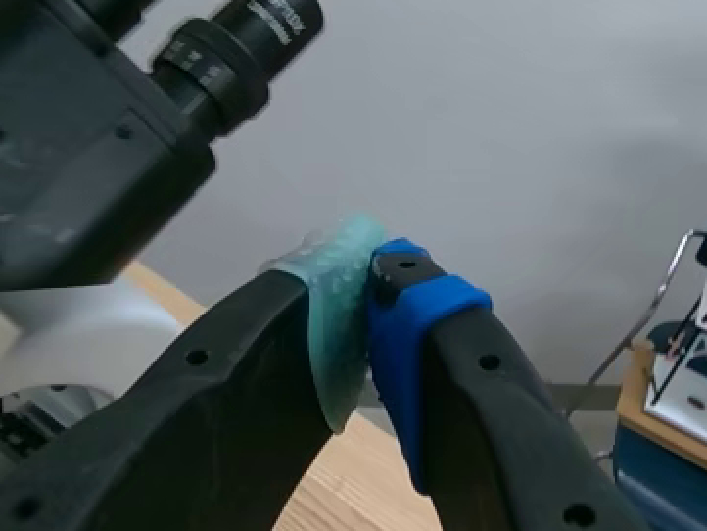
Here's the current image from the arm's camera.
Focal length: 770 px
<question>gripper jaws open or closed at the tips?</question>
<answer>Closed, or very nearly</answer>
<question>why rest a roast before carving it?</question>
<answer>Resting lets the juices settle so less runs out when you cut it.</answer>
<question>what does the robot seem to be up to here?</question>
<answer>Unclear, maybe working near a microscope</answer>
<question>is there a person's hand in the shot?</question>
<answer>No, none visible</answer>
<question>What is the depth value of the spot at pixel (x=606, y=347), in m? Just the number.</question>
<answer>1.518</answer>
<question>Say the depth of the eyepiece located at (x=255, y=26). Give it in m. Just the number.</question>
<answer>0.240</answer>
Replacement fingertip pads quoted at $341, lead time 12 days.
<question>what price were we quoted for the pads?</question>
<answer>The pads were quoted at $341.</answer>
